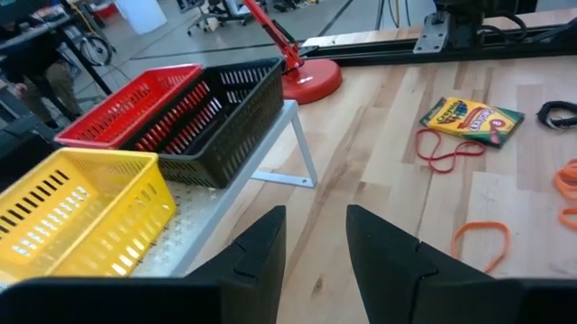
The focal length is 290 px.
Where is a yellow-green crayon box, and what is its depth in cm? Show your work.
Position in the image: (462, 117)
Opposite edges: (431, 109), (512, 131)
Apparent span = sqrt((512 - 431)**2 + (131 - 109)**2) = 84 px
Physical span ~ 11.2 cm
Depth = focal length * physical span / apparent span = 290 * 11.2 / 84 = 38.7 cm
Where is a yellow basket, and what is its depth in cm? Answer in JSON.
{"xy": [87, 208], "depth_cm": 30.1}
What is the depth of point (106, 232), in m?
0.198
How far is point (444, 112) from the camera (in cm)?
43.9
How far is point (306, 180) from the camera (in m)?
0.435
